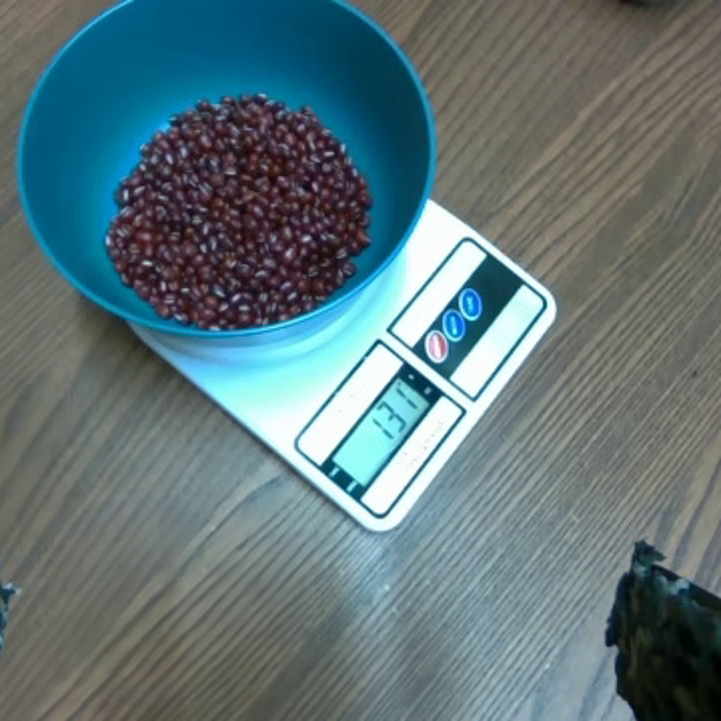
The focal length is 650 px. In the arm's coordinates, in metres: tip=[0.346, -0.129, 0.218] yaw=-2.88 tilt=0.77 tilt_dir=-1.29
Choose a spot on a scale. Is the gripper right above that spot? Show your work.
Scale: at (421, 403)
Where the gripper would land: (320, 579)
Offset right in the image: about 0.048 m
Offset up in the image: about 0.081 m
Image right, in the arm's axes = (cos(yaw), sin(yaw)) = (cos(-2.88), sin(-2.88)) = (-0.966, -0.259)
Image up, in the arm's axes = (-sin(yaw), cos(yaw)) = (0.259, -0.966)
Move = offset right * image right + offset up * image up = 0.048 * (-0.966, -0.259) + 0.081 * (0.259, -0.966) = (-0.025, -0.091) m
Goal = tip + move = (0.346, -0.129) + (-0.025, -0.091) = (0.321, -0.220) m
Distance to move = sqrt((-0.025)^2 + (-0.091)^2) = 0.094 m
Lined up (within 0.02 m)? 0.094 >= 0.02, so no
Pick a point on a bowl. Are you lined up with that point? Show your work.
Bowl: at (73, 121)
Where the gripper would land: (320, 579)
Offset right in the image: about -0.109 m
Offset up in the image: about 0.191 m
Image right, in the arm's axes = (cos(yaw), sin(yaw)) = (cos(-2.88), sin(-2.88)) = (-0.966, -0.259)
Image up, in the arm's axes = (-sin(yaw), cos(yaw)) = (0.259, -0.966)
Move = offset right * image right + offset up * image up = -0.109 * (-0.966, -0.259) + 0.191 * (0.259, -0.966) = (0.155, -0.156) m
Goal = tip + move = (0.346, -0.129) + (0.155, -0.156) = (0.501, -0.285) m
Distance to move = sqrt(0.155^2 + (-0.156)^2) = 0.220 m
Lined up (within 0.02 m)? 0.220 >= 0.02, so no
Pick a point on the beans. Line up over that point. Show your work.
Beans: at (241, 209)
Where the gripper would land: (320, 579)
Offset right in the image: about -0.038 m
Offset up in the image: about 0.164 m
Image right, in the arm's axes = (cos(yaw), sin(yaw)) = (cos(-2.88), sin(-2.88)) = (-0.966, -0.259)
Image up, in the arm's axes = (-sin(yaw), cos(yaw)) = (0.259, -0.966)
Move = offset right * image right + offset up * image up = -0.038 * (-0.966, -0.259) + 0.164 * (0.259, -0.966) = (0.079, -0.149) m
Goal = tip + move = (0.346, -0.129) + (0.079, -0.149) = (0.425, -0.278) m
Distance to move = sqrt(0.079^2 + (-0.149)^2) = 0.169 m
Lined up before the move (within 0.02 m)? 0.169 >= 0.02, so no
